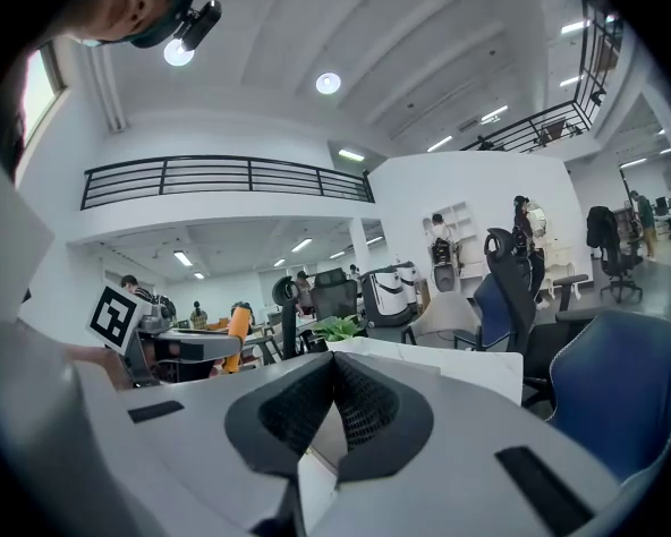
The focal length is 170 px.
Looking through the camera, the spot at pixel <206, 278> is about 566 centimetres away.
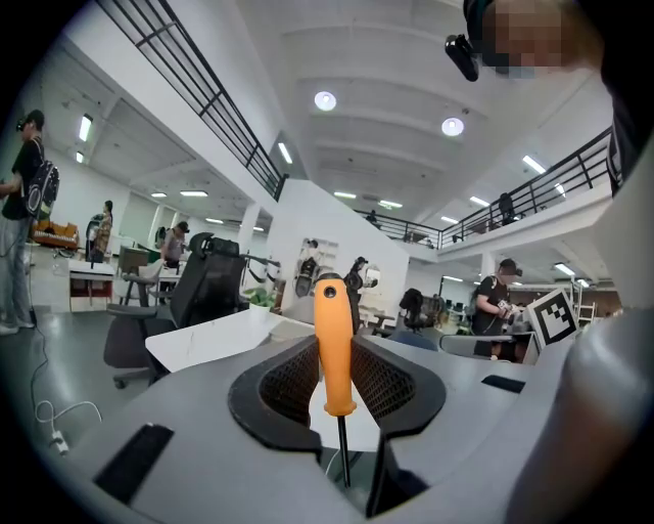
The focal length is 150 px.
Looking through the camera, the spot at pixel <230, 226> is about 585 centimetres away.
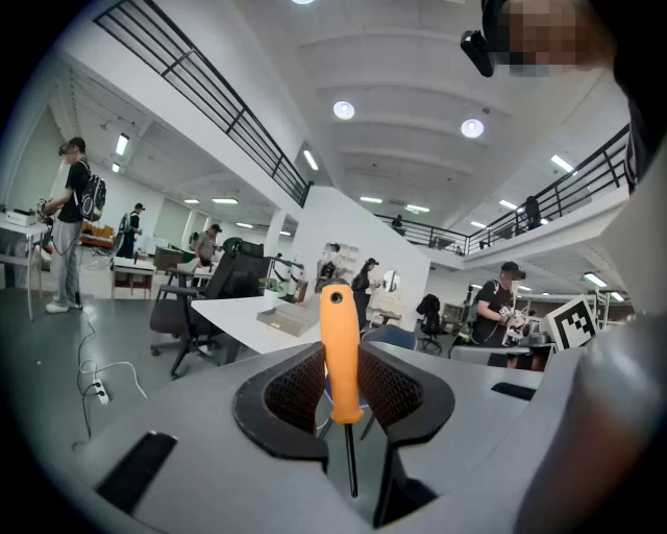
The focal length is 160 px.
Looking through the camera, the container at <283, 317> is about 84 centimetres away.
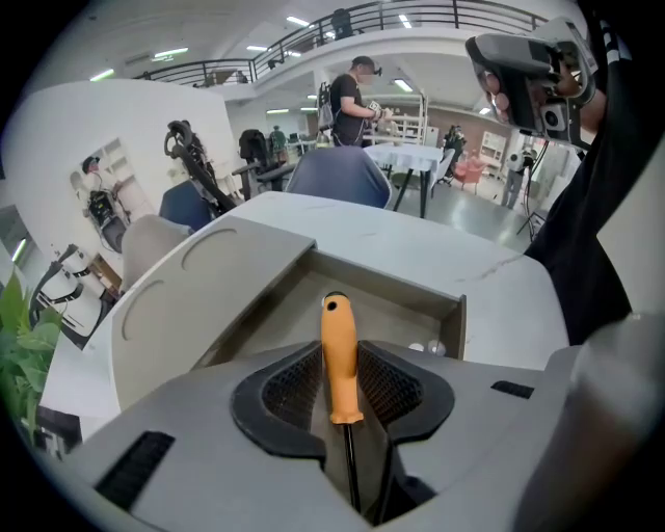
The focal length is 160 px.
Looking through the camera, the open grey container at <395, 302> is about 15 centimetres away.
